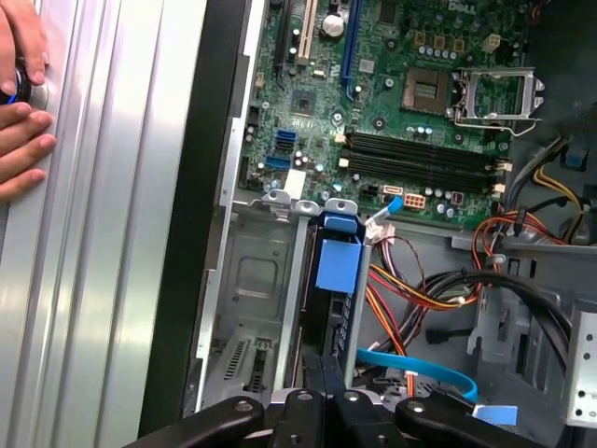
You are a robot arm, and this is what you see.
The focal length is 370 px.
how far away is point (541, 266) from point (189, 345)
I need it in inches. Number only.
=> 10.2
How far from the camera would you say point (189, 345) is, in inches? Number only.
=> 6.9
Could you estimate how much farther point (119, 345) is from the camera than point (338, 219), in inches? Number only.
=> 6.3
